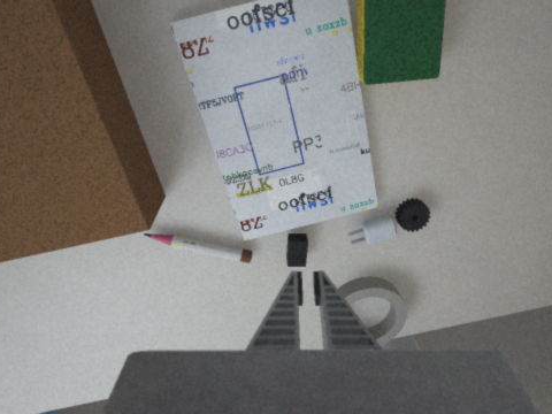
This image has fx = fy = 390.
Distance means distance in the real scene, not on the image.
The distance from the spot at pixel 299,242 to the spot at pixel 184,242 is 13.2cm.
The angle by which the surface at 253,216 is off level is 0°.
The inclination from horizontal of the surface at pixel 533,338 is 90°.
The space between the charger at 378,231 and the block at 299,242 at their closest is 5.0cm.
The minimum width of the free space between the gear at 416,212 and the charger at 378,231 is 0.5cm.
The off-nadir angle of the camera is 26°.
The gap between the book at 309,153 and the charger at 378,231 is 1.4cm.
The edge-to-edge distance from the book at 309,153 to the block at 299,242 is 1.0cm.
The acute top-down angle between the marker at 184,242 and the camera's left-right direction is 17°.
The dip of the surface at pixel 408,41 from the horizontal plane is 0°.
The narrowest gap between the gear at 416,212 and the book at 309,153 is 2.7cm.
